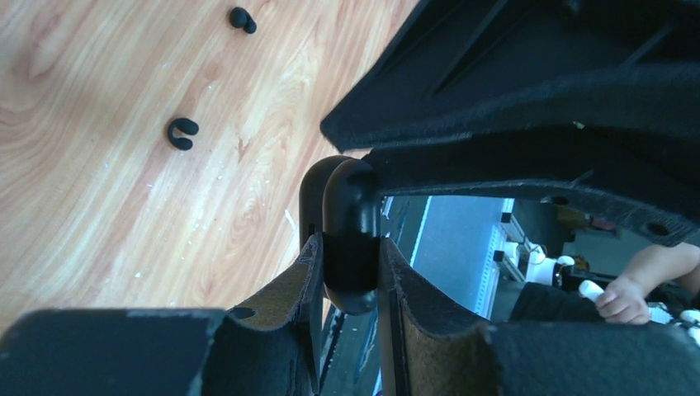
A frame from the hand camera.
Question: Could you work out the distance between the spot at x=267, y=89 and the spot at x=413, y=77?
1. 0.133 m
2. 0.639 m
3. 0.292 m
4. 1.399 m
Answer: 3

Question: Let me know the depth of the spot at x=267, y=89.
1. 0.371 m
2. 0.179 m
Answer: 1

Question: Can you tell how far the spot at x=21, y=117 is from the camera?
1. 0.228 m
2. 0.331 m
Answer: 1

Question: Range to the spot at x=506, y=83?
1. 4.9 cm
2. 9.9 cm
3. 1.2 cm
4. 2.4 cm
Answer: 2

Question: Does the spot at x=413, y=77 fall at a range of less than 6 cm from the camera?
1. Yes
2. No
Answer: 2

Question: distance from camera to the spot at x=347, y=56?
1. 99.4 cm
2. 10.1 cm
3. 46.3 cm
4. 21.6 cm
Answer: 3

